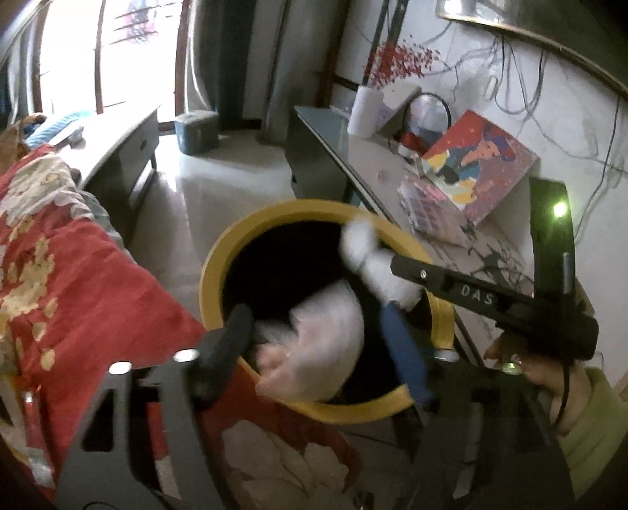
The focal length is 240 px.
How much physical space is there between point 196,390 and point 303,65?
5.591ft

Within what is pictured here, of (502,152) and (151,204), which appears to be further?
(151,204)

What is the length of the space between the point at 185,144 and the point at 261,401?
167.1 centimetres

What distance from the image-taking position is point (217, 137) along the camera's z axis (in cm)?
145.6

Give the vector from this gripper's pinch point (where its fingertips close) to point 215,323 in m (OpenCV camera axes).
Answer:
(-0.083, 0.027, 0.056)

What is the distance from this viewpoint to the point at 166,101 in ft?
5.023

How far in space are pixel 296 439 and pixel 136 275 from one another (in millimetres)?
145

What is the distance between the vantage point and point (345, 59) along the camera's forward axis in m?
1.232

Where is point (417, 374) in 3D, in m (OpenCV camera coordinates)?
(0.038, 0.046, 0.074)

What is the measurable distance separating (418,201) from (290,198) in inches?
31.86

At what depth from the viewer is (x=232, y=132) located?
1.713m

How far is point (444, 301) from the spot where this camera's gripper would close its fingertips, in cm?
19.3

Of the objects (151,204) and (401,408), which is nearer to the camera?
(401,408)

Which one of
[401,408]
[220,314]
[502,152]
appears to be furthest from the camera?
[502,152]

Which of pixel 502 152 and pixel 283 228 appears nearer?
pixel 283 228

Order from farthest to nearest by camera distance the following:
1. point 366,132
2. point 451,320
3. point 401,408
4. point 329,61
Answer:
point 329,61
point 366,132
point 451,320
point 401,408

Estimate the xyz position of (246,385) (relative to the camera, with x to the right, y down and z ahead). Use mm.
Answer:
(-35, 71, 109)

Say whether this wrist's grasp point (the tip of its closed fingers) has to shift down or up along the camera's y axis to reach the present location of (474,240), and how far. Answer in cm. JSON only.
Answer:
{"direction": "up", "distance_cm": 5.8}

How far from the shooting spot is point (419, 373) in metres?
0.073

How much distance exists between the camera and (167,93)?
1487 mm

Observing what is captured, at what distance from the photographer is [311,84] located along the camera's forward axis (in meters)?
1.370

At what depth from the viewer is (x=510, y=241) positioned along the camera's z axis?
0.558 metres

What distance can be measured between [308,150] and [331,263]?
668 millimetres

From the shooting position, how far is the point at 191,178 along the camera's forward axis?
1.209m

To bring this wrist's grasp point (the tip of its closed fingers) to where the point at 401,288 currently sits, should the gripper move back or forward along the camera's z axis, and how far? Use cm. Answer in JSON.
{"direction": "forward", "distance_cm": 8.6}

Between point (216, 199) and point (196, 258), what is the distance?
1.260 feet

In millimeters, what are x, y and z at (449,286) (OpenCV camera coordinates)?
(84, 23, 132)
